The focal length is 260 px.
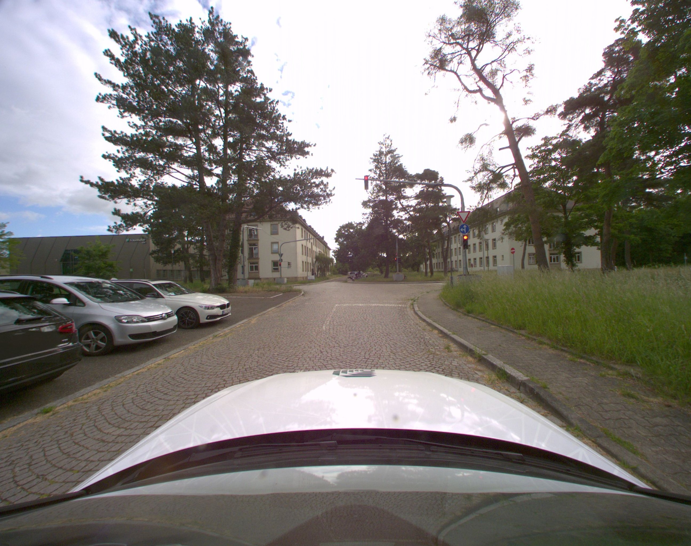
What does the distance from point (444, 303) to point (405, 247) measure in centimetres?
2927

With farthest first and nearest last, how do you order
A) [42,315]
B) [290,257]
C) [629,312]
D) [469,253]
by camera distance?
1. [469,253]
2. [290,257]
3. [629,312]
4. [42,315]

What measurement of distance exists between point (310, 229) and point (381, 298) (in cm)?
4879

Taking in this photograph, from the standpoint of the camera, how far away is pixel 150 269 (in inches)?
1960

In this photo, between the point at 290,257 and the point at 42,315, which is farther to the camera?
the point at 290,257

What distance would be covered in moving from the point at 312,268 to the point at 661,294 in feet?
207

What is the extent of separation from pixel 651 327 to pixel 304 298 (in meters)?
15.1

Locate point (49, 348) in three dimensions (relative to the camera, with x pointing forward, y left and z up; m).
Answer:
(3.42, 3.97, -1.00)

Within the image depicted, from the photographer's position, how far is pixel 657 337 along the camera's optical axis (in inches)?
139

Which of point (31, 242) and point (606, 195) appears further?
point (31, 242)

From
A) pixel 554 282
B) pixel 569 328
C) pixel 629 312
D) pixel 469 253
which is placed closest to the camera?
pixel 629 312

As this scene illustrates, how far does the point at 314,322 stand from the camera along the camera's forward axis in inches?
318

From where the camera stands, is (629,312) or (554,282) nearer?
(629,312)

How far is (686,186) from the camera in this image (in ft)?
43.2

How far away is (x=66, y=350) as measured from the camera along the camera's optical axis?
355cm

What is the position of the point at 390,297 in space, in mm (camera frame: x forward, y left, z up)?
(15336, -2377, -1555)

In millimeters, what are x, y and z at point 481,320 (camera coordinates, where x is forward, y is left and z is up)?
(7194, -3651, -1330)

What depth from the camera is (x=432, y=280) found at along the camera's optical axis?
3545cm

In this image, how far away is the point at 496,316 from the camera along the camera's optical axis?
6741 millimetres

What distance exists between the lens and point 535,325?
533cm

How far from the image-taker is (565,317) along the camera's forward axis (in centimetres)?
509

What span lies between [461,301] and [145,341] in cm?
909

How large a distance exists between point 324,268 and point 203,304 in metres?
60.2
